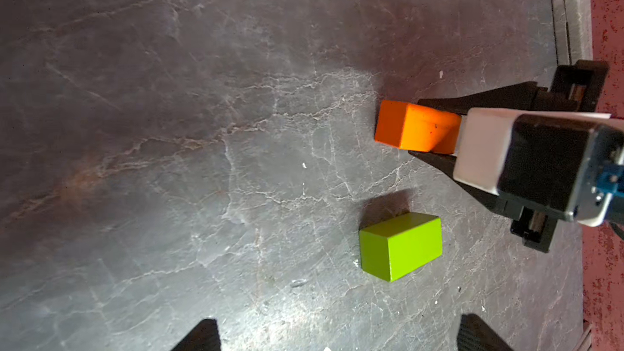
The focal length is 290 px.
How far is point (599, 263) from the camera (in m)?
0.582
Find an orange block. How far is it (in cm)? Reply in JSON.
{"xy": [412, 128], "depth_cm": 20.2}
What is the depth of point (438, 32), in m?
0.273
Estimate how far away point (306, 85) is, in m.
0.187
